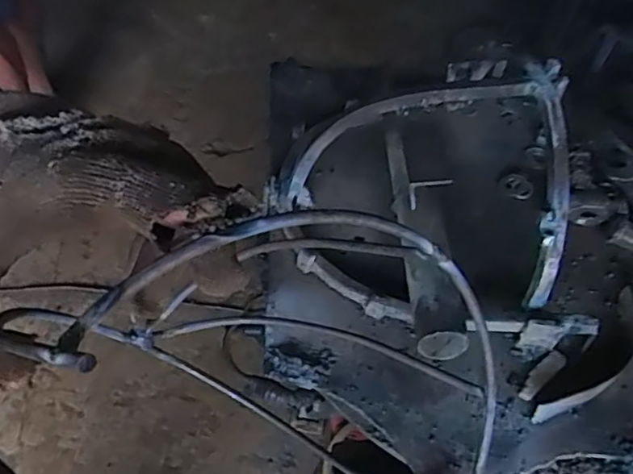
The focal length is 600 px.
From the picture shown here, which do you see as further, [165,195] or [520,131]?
[520,131]

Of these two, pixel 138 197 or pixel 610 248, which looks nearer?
pixel 138 197

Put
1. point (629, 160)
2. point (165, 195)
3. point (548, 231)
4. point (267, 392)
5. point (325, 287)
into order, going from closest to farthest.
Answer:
1. point (165, 195)
2. point (548, 231)
3. point (325, 287)
4. point (629, 160)
5. point (267, 392)

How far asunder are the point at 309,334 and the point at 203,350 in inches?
38.13

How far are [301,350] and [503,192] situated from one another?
0.764 feet

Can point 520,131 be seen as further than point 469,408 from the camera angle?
Yes

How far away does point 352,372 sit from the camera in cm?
38.9

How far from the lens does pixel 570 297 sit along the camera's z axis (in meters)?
0.444

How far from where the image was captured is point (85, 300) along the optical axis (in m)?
1.400

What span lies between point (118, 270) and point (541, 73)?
1.219m

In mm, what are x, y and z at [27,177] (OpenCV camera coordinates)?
(-100, -20, 208)

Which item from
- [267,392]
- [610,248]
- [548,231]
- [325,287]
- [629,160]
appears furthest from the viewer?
[267,392]

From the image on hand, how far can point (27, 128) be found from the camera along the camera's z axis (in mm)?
220

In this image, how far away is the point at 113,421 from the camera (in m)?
1.232

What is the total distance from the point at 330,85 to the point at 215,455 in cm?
87.0

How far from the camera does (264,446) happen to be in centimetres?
120.3

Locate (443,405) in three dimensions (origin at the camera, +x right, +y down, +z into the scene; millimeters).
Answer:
(80, 106, 378)

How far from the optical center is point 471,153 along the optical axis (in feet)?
1.790

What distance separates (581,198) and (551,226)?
0.130m

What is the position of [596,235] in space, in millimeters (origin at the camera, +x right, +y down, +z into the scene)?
(224, -1, 483)

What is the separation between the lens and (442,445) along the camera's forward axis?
361 millimetres

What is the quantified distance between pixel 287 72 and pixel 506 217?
25.1 cm

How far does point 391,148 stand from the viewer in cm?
49.4
